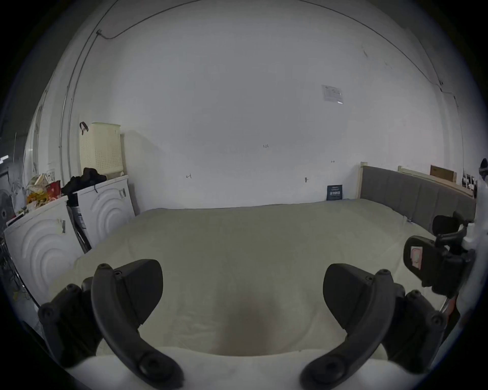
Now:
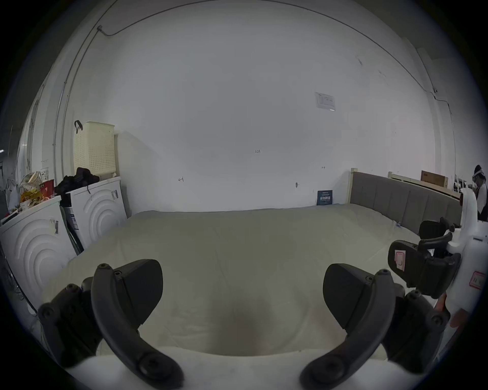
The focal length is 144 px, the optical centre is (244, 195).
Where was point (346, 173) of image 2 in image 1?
[355, 168]
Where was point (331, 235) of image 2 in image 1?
[341, 231]
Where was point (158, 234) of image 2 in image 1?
[166, 231]
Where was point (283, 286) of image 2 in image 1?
[292, 284]
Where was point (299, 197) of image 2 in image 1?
[308, 192]
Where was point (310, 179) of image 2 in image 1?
[319, 173]
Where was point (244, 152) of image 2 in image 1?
[251, 147]
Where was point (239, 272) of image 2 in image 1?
[246, 269]
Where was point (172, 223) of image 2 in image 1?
[179, 220]
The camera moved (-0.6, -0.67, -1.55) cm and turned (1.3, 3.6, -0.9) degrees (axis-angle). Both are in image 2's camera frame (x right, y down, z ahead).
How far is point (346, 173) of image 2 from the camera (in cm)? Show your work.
In image 1: (355, 168)
Lens distortion: too large to triangulate
Estimated depth ≈ 118.1 cm
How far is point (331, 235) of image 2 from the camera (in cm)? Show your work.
In image 1: (341, 231)
Lens distortion: too large to triangulate
Estimated depth ≈ 66.8 cm
